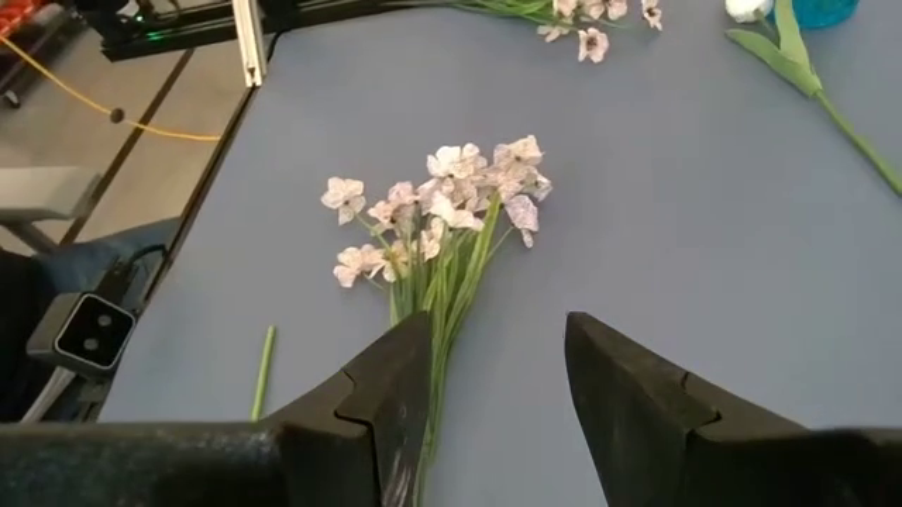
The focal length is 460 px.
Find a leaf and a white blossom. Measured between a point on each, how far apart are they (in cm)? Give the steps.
Leaf: at (797, 72), depth ~ 33.5 cm
White blossom: at (343, 197), depth ~ 34.0 cm
Difference across the image ~ 35.1 cm
Depth difference = 34.0 - 33.5 = 0.5 cm
Total distance = sqrt(difference across the image**2 + depth difference**2) = sqrt(35.1**2 + 0.5**2) = 35.1 cm
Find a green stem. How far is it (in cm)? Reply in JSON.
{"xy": [860, 141], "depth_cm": 29.8}
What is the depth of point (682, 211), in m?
0.302
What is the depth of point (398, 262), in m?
0.310
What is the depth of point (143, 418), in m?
0.301
